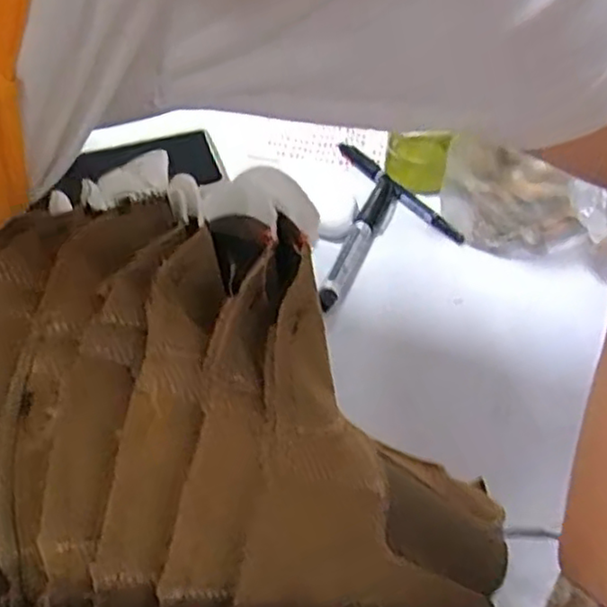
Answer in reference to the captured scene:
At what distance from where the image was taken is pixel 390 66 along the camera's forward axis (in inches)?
8.89

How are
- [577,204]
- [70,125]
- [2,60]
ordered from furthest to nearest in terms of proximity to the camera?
[577,204]
[70,125]
[2,60]

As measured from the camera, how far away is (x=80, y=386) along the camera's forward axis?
0.895 feet

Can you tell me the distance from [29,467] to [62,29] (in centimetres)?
16.1

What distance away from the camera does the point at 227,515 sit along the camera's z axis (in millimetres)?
263

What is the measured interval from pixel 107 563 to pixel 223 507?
0.052m

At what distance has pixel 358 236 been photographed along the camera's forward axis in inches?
21.21

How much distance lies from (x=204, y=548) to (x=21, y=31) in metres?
0.189

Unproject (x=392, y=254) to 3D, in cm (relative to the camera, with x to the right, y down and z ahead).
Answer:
(7.0, -3.8, 54.7)

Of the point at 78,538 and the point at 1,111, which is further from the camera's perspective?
the point at 78,538

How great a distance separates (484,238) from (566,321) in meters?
0.088

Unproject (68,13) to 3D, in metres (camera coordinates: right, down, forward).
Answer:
(-0.067, -0.083, 0.198)

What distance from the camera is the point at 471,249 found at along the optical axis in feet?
1.786

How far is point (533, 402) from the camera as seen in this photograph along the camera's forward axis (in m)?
0.454

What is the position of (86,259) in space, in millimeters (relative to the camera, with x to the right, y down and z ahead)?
(-103, -21, 328)

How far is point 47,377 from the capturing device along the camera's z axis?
27.5 centimetres

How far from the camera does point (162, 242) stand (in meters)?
0.348

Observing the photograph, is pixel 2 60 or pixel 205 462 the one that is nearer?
pixel 2 60

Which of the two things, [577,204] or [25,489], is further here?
[577,204]

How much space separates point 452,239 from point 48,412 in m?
0.367

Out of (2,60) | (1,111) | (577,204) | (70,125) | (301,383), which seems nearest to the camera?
(2,60)

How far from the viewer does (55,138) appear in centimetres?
26.1

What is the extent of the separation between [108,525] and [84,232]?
0.474 feet
